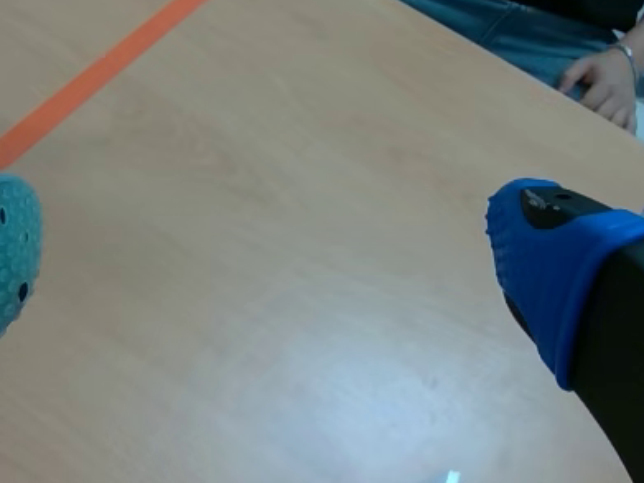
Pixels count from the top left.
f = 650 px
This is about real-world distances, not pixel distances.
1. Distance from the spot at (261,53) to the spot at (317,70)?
5.0 centimeters.
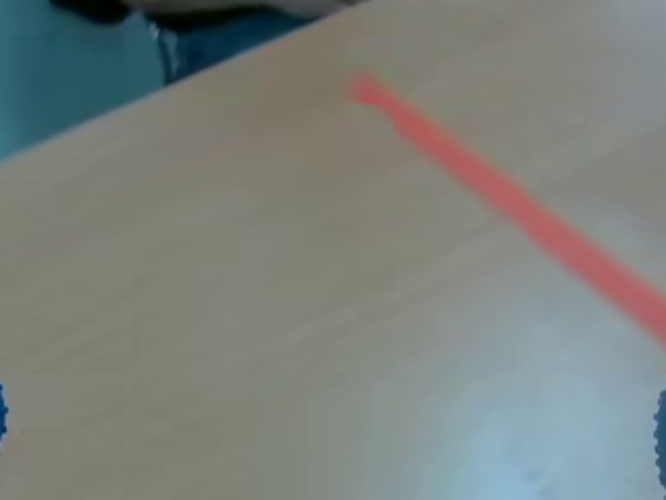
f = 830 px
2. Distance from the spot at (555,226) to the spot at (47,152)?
34.0 centimeters.
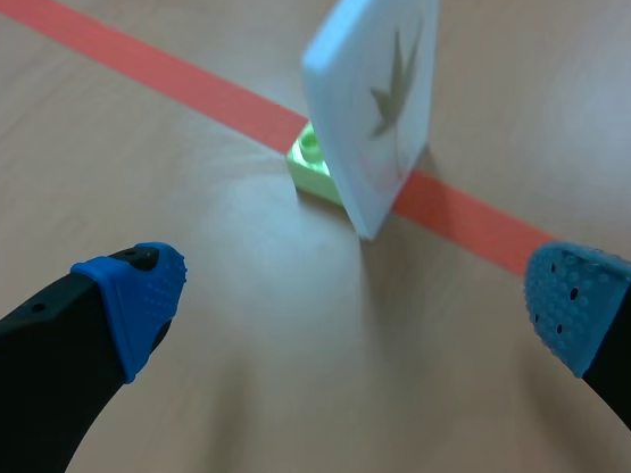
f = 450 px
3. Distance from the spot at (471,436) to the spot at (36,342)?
12.6 centimeters.
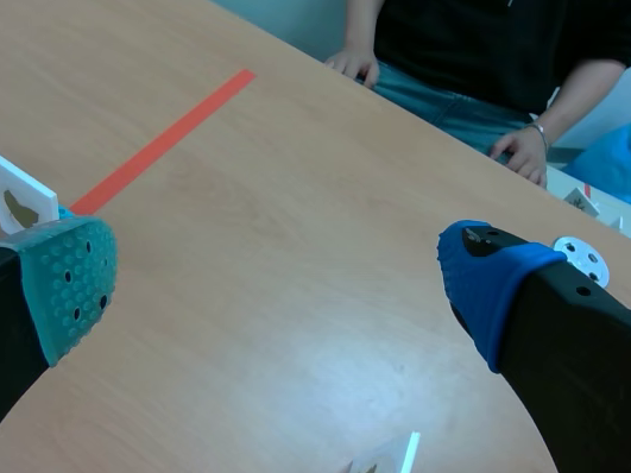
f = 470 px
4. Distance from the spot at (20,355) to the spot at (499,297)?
9.9 centimeters.
